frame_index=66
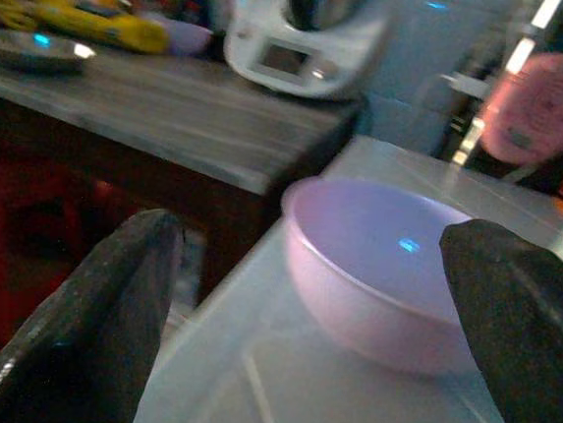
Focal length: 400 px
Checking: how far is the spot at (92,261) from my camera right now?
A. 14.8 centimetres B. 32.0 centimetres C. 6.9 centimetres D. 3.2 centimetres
C.
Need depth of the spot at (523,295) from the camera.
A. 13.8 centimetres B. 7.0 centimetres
B.
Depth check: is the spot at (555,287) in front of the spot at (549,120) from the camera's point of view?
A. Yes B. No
A.
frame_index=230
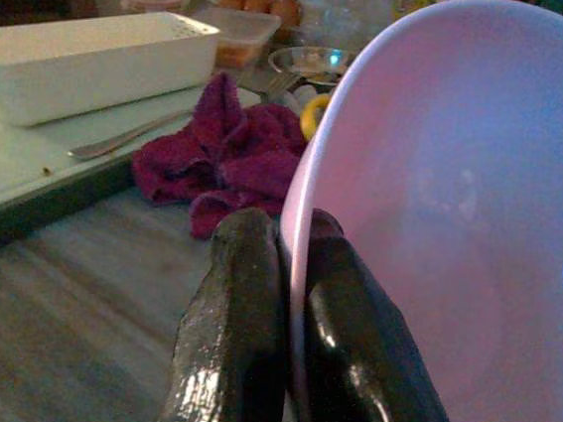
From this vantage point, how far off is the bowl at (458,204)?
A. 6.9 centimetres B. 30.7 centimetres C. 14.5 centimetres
C.
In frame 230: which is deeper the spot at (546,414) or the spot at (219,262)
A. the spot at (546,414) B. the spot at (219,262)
A.
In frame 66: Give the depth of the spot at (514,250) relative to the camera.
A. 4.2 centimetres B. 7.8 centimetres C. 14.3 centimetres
B.
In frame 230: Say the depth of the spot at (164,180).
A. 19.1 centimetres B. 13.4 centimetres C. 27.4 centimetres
C.
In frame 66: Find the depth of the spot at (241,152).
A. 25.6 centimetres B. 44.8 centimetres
B.
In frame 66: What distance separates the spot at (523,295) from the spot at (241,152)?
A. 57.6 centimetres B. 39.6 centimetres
B.
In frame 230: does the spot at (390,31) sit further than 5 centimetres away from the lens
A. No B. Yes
B.
